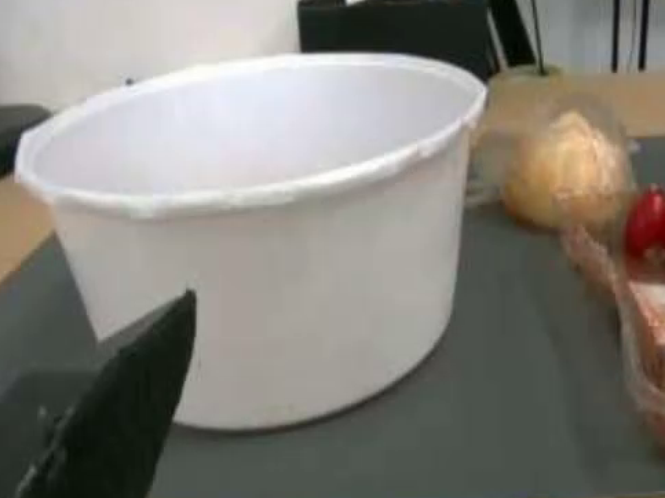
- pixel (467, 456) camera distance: 26.5 centimetres
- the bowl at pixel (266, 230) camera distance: 24.9 centimetres
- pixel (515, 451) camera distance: 26.2 centimetres
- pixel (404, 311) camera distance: 29.3 centimetres
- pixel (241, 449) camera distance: 28.8 centimetres
